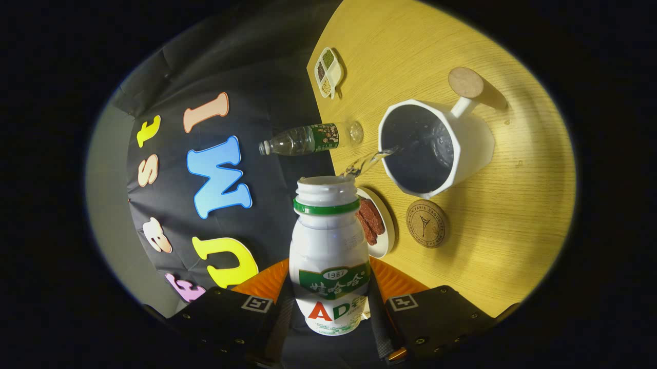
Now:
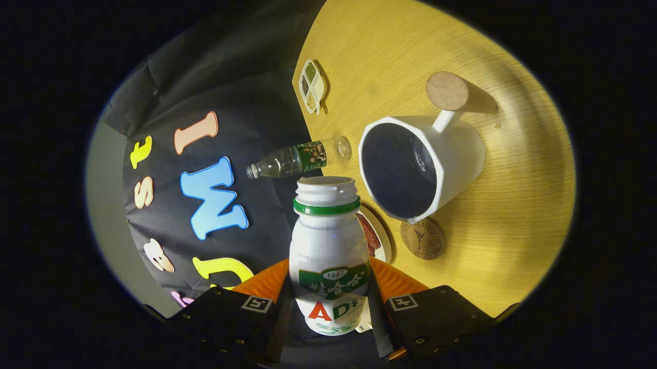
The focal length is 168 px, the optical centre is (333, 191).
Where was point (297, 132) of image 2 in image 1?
[308, 116]
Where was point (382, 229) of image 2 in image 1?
[387, 214]
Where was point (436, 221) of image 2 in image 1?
[442, 208]
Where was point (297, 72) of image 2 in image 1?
[314, 58]
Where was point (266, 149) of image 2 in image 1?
[276, 130]
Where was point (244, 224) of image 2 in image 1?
[248, 204]
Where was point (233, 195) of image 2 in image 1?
[239, 173]
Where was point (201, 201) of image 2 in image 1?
[206, 178]
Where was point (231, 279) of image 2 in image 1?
[229, 260]
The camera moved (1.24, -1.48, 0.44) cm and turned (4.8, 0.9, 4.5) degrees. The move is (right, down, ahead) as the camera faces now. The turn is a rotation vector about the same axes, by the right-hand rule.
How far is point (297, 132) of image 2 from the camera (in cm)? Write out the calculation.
Same point in image 1: (308, 116)
Lens distortion: too large to triangulate
Estimated depth ≈ 69.2 cm
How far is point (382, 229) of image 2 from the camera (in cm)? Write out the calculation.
Same point in image 1: (387, 214)
Lens distortion: too large to triangulate
Estimated depth ≈ 31.7 cm
